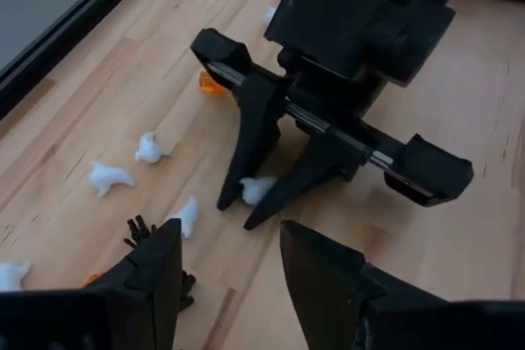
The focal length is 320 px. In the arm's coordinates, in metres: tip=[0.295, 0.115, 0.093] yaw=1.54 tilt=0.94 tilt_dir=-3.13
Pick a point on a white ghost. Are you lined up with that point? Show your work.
White ghost: at (9, 273)
Where the gripper would land if lowered straight down: (244, 304)
Error right in the picture: about -0.150 m
Error up in the picture: about 0.019 m
Picture right, in the arm's axes = (cos(yaw), sin(yaw)) = (cos(1.54), sin(1.54)) = (0.031, 1.000)
Picture up, in the arm's axes = (-sin(yaw), cos(yaw)) = (-1.000, 0.031)
Move = error right * picture right + error up * picture up = -0.150 * (0.031, 1.000) + 0.019 * (-1.000, 0.031) = (-0.024, -0.149) m
Target = tip + move = (0.295, 0.115) + (-0.024, -0.149) = (0.271, -0.034) m
Distance to move = sqrt((-0.024)^2 + (-0.149)^2) = 0.151 m
Lined up (within 0.02 m)? 0.151 >= 0.02, so no
